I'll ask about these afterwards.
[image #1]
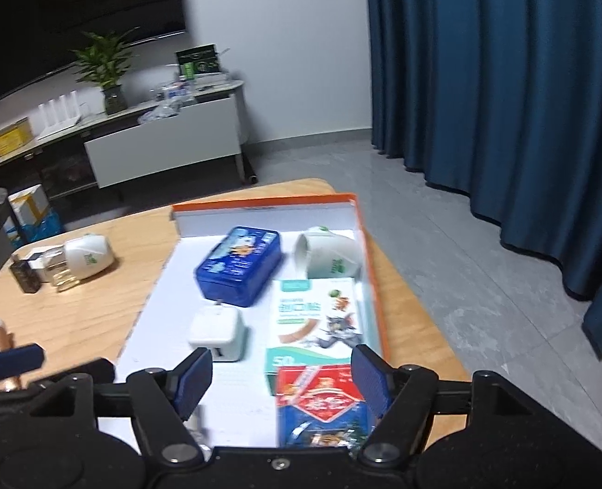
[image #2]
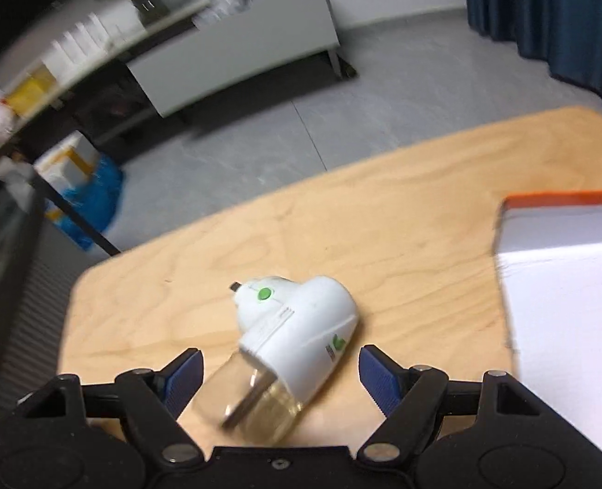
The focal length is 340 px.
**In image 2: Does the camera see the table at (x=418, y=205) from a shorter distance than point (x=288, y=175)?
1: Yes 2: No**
1

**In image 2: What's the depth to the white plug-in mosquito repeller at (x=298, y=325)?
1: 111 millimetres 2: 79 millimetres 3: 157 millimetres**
3

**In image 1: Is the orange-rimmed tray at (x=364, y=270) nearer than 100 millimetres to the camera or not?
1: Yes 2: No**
2

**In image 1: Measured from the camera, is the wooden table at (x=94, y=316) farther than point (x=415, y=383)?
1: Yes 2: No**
1

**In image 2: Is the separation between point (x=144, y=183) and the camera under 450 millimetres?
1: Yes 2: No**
2

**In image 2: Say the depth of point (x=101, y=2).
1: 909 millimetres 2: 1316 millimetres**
1

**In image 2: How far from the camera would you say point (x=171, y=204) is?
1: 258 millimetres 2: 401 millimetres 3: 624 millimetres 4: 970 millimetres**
4

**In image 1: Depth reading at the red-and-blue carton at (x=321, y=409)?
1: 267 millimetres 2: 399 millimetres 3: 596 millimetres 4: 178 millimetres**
4

